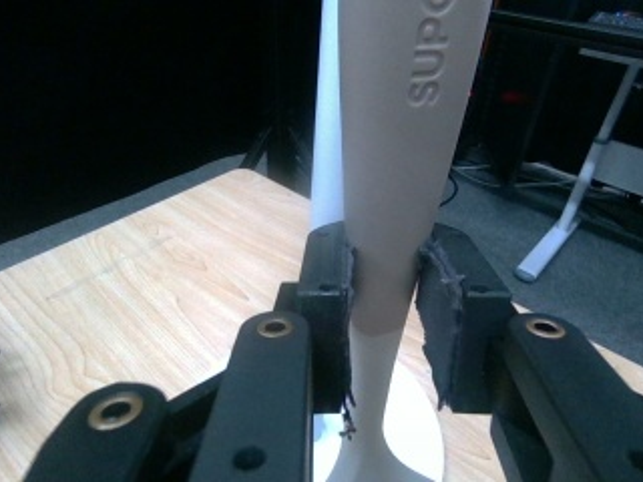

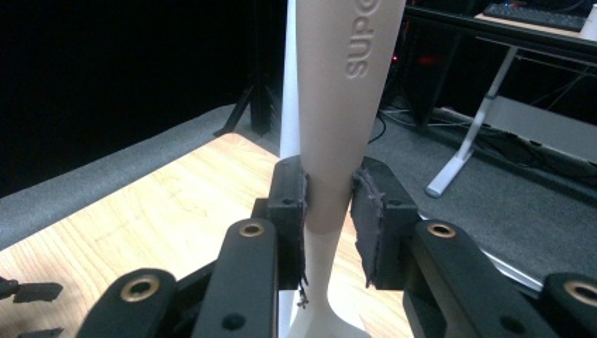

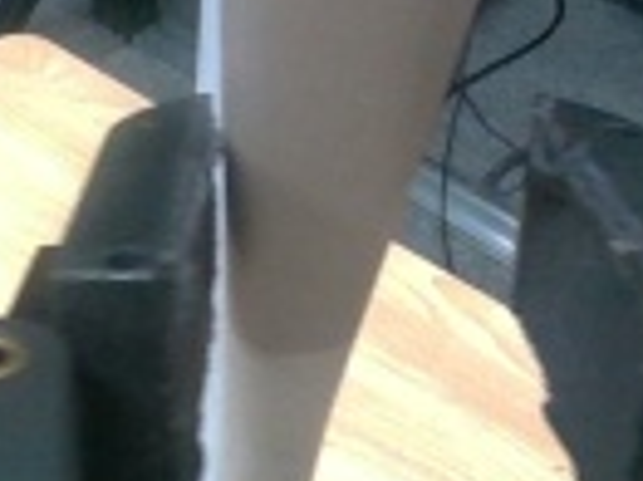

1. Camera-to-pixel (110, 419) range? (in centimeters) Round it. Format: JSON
{"answer_cm": 7}
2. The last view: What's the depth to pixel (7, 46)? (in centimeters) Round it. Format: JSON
{"answer_cm": 65}
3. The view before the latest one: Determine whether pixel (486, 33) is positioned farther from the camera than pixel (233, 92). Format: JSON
{"answer": false}
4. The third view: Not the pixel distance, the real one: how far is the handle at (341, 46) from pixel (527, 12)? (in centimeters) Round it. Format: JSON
{"answer_cm": 191}
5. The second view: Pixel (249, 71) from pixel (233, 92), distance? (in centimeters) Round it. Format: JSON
{"answer_cm": 19}
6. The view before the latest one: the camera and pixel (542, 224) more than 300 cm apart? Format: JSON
{"answer": false}
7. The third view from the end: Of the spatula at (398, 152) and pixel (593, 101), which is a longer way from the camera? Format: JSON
{"answer": "pixel (593, 101)"}
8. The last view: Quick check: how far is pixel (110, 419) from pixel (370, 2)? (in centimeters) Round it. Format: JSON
{"answer_cm": 4}
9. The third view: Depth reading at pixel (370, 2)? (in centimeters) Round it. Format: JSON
{"answer_cm": 8}
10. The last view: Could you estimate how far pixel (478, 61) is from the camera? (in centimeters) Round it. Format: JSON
{"answer_cm": 179}
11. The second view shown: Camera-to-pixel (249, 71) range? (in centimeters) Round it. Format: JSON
{"answer_cm": 150}
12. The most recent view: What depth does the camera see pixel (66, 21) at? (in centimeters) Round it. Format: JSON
{"answer_cm": 172}
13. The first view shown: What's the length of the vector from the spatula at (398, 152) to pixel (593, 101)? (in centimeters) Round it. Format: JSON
{"answer_cm": 213}
